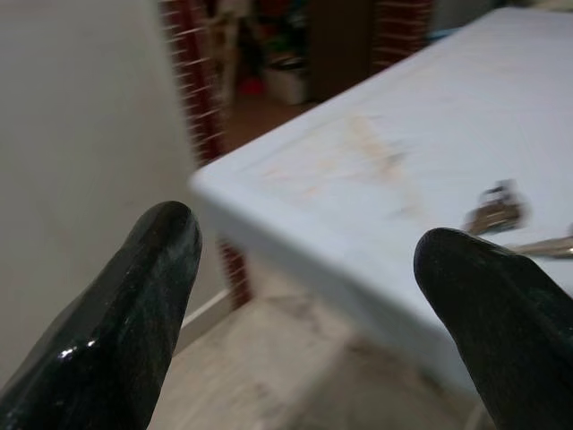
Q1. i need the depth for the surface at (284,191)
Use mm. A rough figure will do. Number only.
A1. 264

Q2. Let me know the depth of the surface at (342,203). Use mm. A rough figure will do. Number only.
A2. 249

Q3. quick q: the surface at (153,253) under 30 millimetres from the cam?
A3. No.

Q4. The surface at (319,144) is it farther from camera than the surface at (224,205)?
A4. Yes.

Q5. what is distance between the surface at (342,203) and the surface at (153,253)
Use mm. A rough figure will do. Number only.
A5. 187

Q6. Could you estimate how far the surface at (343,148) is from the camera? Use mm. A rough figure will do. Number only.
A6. 309

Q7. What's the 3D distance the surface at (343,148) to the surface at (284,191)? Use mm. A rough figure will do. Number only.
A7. 78

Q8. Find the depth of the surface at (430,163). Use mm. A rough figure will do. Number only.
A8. 282

